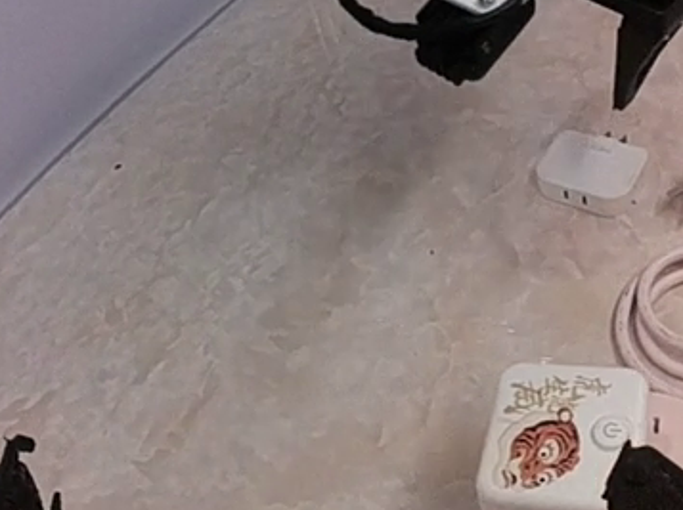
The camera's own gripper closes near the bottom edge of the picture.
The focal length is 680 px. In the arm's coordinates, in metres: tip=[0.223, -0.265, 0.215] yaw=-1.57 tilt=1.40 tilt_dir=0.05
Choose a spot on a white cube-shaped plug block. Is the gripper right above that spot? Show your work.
White cube-shaped plug block: at (565, 421)
Spot straight below the gripper: below the picture
Gap right in the picture ≈ 0.053 m
Gap up in the picture ≈ 0.070 m
Picture right, in the arm's axes = (cos(yaw), sin(yaw)) = (cos(-1.57), sin(-1.57)) = (0.001, -1.000)
Picture up, in the arm's axes = (-sin(yaw), cos(yaw)) = (1.000, 0.001)
Move = gap right × picture right + gap up × picture up = 0.053 × (0.001, -1.000) + 0.070 × (1.000, 0.001) = (0.070, -0.053) m
New position = tip + move = (0.223, -0.265) + (0.070, -0.053) = (0.293, -0.318) m
Length of the move = √(0.070² + (-0.053)²) = 0.088 m
Lined up (within 0.02 m)? 0.088 ≥ 0.02, so no
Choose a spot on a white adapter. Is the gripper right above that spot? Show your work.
White adapter: at (586, 172)
Spot straight below the gripper: below the picture
Gap right in the picture ≈ 0.121 m
Gap up in the picture ≈ 0.272 m
Picture right, in the arm's axes = (cos(yaw), sin(yaw)) = (cos(-1.57), sin(-1.57)) = (0.001, -1.000)
Picture up, in the arm's axes = (-sin(yaw), cos(yaw)) = (1.000, 0.001)
Move = gap right × picture right + gap up × picture up = 0.121 × (0.001, -1.000) + 0.272 × (1.000, 0.001) = (0.272, -0.121) m
New position = tip + move = (0.223, -0.265) + (0.272, -0.121) = (0.495, -0.386) m
Length of the move = √(0.272² + (-0.121)²) = 0.298 m
Lined up (within 0.02 m)? 0.298 ≥ 0.02, so no
